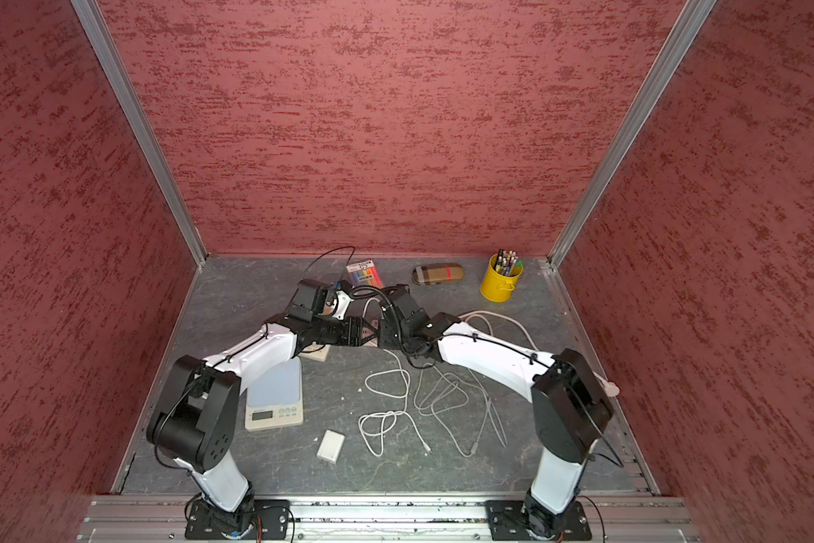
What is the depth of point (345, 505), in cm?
78.5
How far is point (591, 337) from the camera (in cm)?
109.2
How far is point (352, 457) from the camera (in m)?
0.838
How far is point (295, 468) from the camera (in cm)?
82.0
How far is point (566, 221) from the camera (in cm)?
116.2
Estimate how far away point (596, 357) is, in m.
1.060
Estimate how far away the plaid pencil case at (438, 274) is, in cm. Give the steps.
Actual size ≈ 17.6 cm
Endpoints: (411, 276), (464, 271)
Size in the image = √((464 − 411)² + (276 − 271)²) = 53 px
Focal length ≈ 370 px
Depth = focal length × actual size / size in the image = 370 × 17.6 / 53 = 122.9 cm
